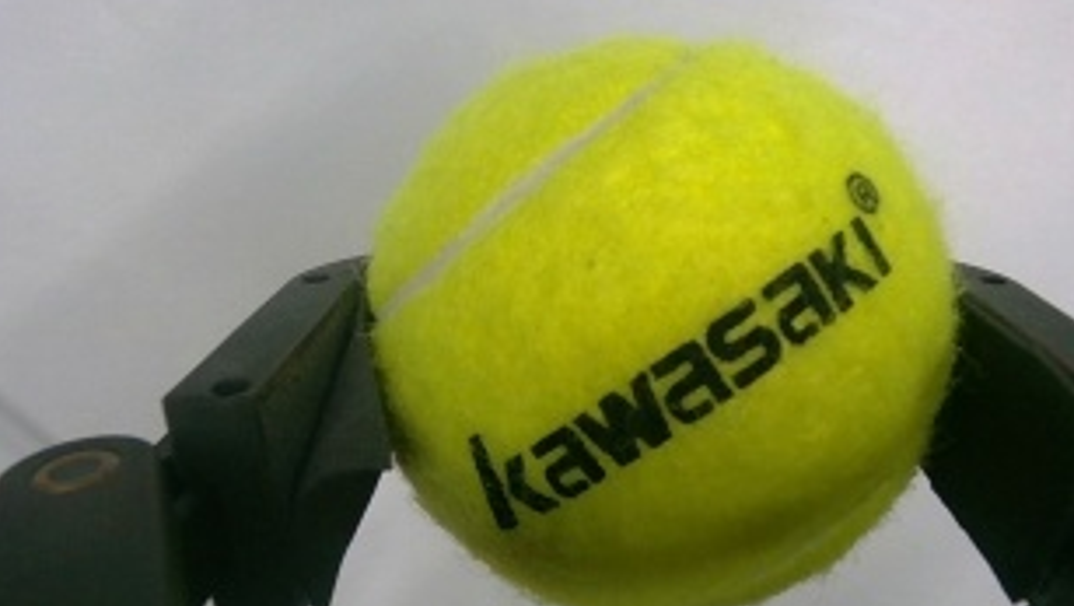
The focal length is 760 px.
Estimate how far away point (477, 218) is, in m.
0.08
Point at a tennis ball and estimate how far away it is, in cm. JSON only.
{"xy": [659, 274], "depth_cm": 7.4}
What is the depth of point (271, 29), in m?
0.17
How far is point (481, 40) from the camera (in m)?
0.18
